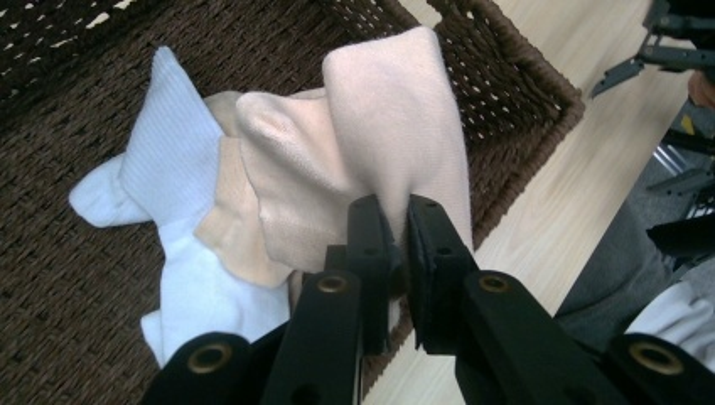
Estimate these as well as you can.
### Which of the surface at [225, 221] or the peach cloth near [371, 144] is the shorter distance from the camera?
the peach cloth near [371, 144]

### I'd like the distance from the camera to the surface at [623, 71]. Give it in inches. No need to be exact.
approximately 11 in

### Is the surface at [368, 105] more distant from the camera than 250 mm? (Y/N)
N

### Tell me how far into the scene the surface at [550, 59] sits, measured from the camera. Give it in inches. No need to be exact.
approximately 14 in

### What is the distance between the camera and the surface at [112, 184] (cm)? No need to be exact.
approximately 23 cm

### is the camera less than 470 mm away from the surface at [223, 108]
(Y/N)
Y

